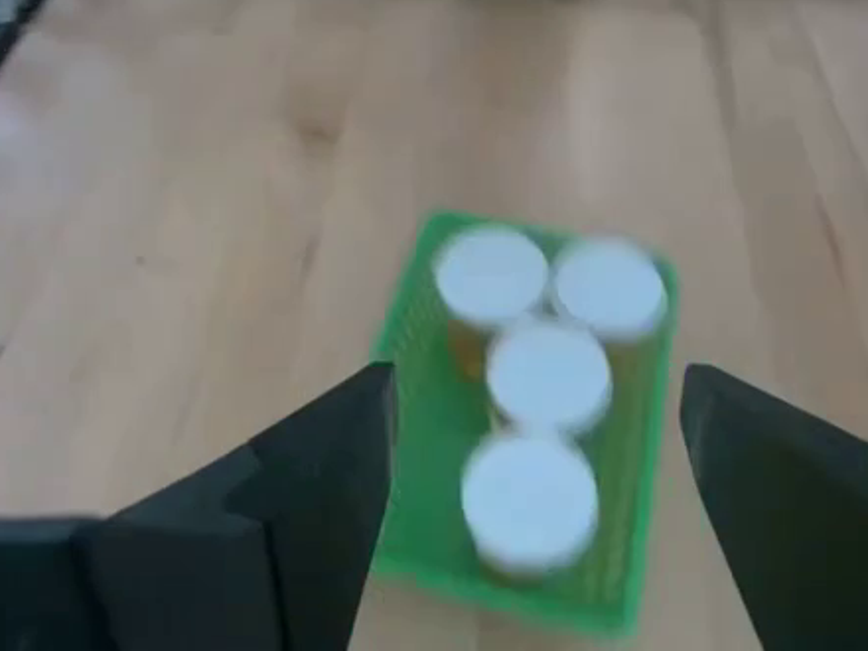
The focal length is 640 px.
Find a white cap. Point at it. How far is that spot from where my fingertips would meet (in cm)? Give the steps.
Where the fingertips would meet: at (539, 403), depth ≈ 10.9 cm
White cap: at (529, 486), depth ≈ 21.5 cm
Ahead = object depth - fingertip depth = 21.5 - 10.9 = 10.6 cm
Right of the fingertips ≈ 0.7 cm
Down from the fingertips ≈ 4.6 cm
Straight-line distance = sqrt(ahead^2 + right^2 + down^2) = sqrt(10.6^2 + 0.7^2 + 4.6^2) = 11.6 cm
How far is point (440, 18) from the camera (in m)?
0.453
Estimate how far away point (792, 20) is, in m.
0.462
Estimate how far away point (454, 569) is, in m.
0.260
